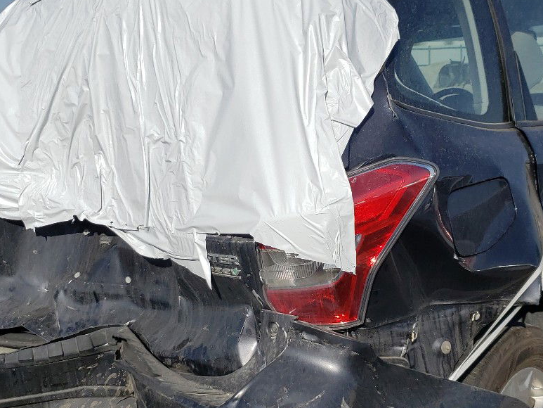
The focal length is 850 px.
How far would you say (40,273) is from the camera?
2.65m

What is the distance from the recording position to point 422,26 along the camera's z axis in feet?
8.17

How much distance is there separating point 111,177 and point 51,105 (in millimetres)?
313

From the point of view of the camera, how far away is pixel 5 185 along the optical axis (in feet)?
8.29

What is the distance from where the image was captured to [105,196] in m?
2.37

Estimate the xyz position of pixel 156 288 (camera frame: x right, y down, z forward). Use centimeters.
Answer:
(-33, 24, 241)

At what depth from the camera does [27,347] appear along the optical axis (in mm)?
2457

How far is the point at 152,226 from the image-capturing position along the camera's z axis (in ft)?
7.42

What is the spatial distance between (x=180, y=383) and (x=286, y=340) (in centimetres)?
31

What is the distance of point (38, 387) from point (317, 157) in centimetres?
104

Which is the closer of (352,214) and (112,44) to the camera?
(352,214)

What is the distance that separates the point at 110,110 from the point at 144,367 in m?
0.72

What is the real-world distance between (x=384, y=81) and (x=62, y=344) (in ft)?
3.74

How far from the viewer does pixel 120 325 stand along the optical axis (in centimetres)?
238

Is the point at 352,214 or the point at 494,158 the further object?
the point at 494,158

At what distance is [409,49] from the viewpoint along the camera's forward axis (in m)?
2.37

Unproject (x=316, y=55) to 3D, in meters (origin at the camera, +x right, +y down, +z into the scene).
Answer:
(0.11, -0.37, 2.17)

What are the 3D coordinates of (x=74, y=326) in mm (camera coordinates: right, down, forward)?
(-571, 356, 2442)

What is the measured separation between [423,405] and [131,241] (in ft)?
2.94

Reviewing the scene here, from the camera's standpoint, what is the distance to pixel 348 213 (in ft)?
6.57
